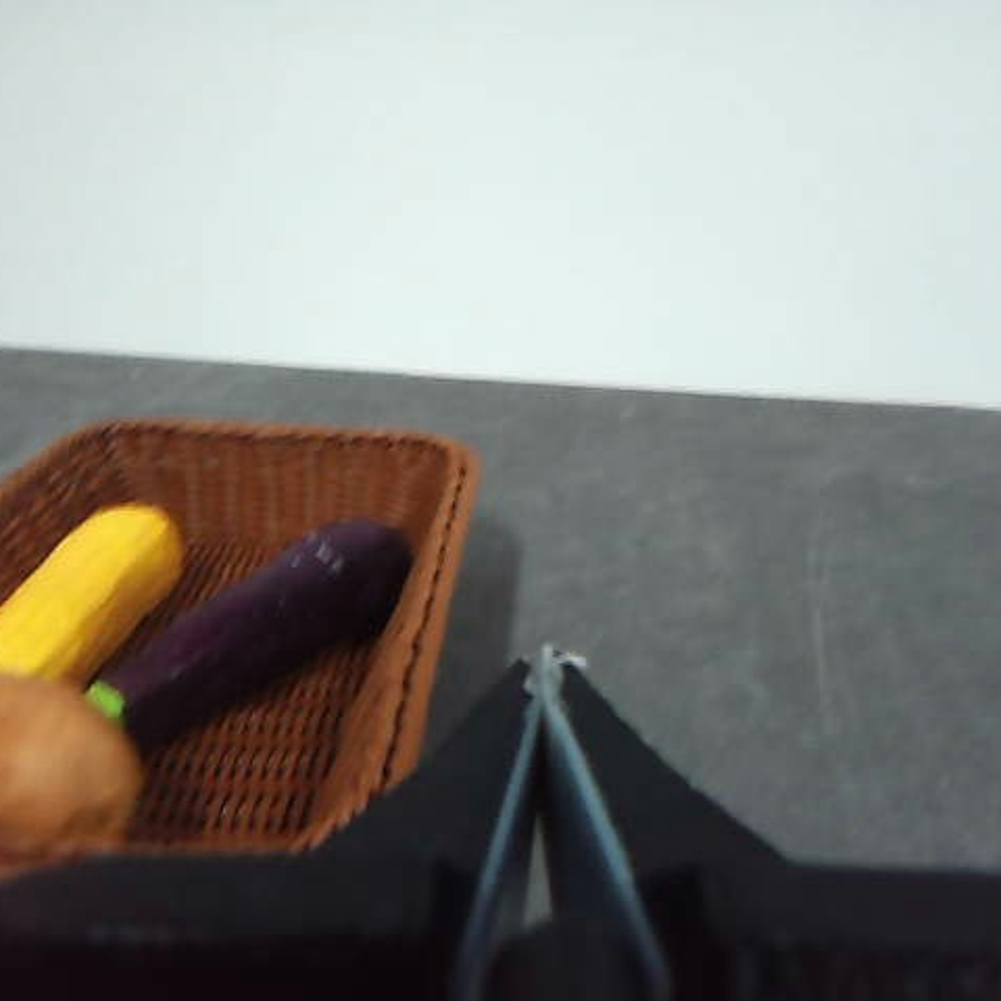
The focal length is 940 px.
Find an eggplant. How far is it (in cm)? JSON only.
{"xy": [330, 593], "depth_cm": 36.8}
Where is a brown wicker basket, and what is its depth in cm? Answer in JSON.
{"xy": [293, 762], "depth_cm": 32.6}
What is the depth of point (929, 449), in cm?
67.8
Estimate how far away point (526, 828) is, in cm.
10.8
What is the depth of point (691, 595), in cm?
47.1
